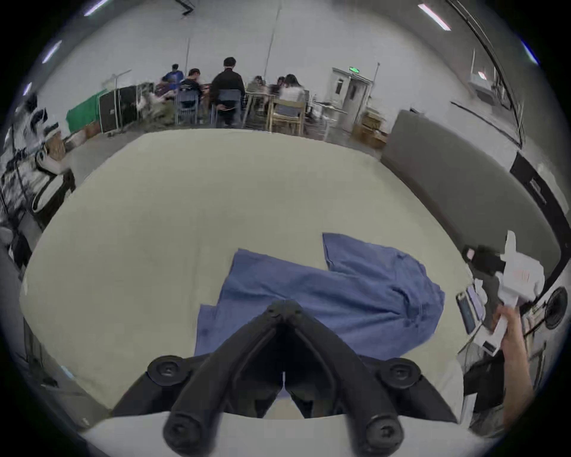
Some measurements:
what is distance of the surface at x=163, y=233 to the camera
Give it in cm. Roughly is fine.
35 centimetres
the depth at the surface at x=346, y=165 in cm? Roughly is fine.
91 centimetres
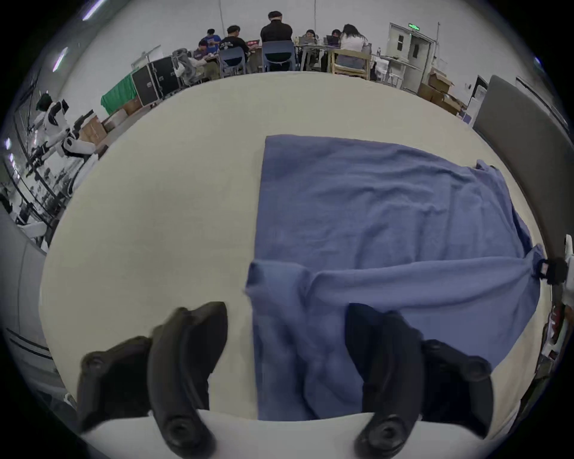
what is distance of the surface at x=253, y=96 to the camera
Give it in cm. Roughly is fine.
40 centimetres
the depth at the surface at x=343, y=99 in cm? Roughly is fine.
38 centimetres
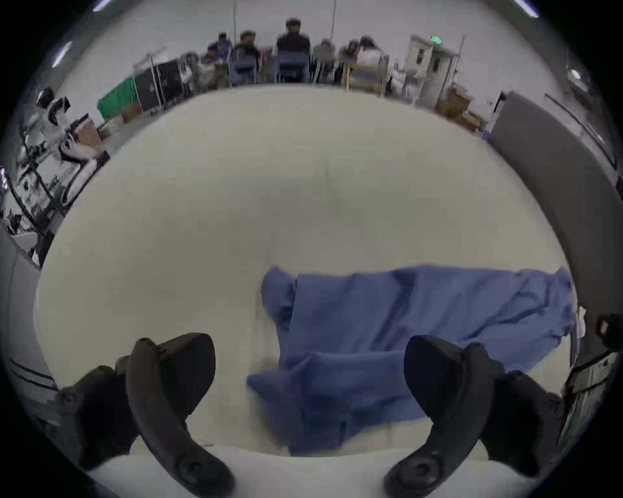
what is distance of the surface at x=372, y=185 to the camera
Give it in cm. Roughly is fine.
27 centimetres
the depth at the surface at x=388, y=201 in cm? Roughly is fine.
26 centimetres
